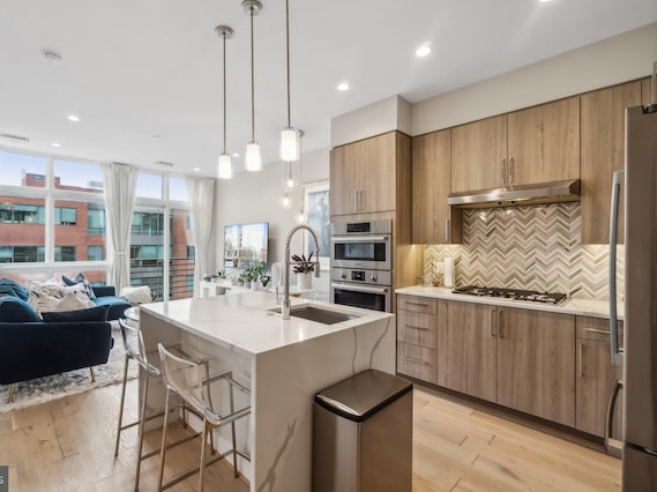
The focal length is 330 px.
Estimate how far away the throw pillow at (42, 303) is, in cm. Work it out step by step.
Edge pixels: (29, 301), (58, 300)
Actual span ≈ 32.9 cm
Span in pixels = √((58 - 29)² + (301 - 300)²) = 29 px
Depth = focal length · actual span / span in pixels = 330 · 32.9 / 29 = 374.4 cm
